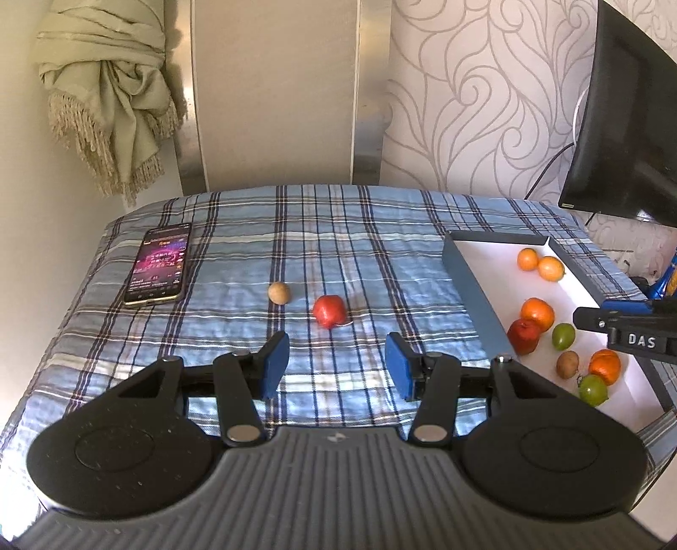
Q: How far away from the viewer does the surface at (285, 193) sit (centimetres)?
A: 46.8 cm.
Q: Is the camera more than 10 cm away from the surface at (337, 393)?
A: Yes.
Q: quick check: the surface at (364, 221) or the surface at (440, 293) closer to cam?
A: The surface at (440, 293).
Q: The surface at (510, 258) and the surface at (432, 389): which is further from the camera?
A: The surface at (510, 258).
